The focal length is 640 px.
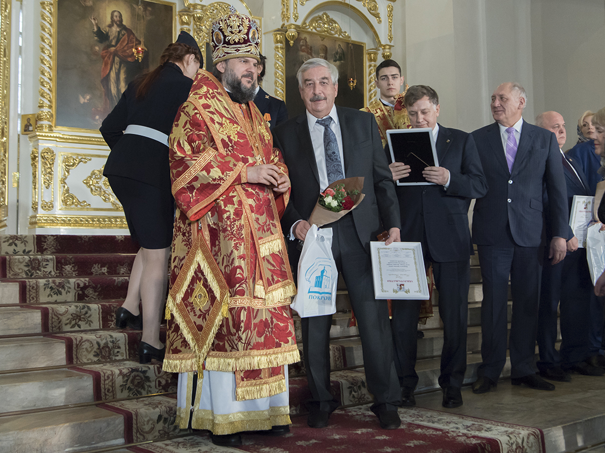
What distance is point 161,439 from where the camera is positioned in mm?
3018

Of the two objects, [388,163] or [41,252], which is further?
[41,252]

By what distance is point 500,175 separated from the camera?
162 inches

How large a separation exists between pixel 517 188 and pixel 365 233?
1.35m

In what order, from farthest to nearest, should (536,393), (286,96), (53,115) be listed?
1. (286,96)
2. (53,115)
3. (536,393)

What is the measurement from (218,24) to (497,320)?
2.47 m

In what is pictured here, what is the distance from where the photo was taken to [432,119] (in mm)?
3768

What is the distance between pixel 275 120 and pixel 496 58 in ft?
18.1

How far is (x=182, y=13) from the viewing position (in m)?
7.91

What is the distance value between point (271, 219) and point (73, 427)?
1277 mm

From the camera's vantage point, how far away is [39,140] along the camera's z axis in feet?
23.0

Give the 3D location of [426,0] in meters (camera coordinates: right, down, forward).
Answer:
(1.72, -3.15, 8.88)

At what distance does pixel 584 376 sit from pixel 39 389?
3595 mm

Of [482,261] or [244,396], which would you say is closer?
[244,396]

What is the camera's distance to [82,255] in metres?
5.09

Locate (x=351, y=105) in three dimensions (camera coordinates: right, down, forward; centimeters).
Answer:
(69, -172, 903)

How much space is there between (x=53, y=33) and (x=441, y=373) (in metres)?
5.76

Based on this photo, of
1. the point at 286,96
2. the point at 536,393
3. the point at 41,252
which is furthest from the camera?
the point at 286,96

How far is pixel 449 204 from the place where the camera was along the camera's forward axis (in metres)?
3.76

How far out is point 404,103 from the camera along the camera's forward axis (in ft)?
12.7

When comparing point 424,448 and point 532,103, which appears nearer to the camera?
point 424,448

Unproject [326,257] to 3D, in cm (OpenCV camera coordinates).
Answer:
(12, 15, 311)

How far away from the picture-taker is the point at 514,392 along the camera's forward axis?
4047 millimetres
